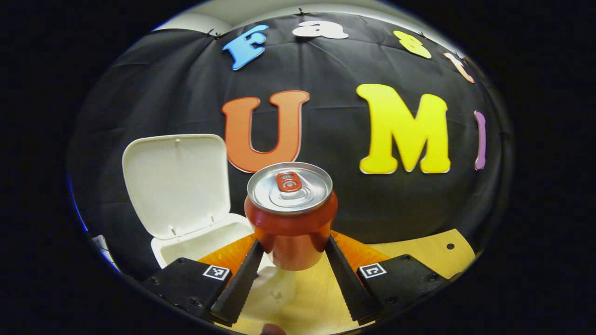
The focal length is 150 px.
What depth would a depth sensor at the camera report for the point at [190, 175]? About 19.5 centimetres.
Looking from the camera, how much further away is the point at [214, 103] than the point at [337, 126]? The point at [214, 103] sits 6.2 centimetres further back.
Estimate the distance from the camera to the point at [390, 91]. Around 32.7 centimetres.
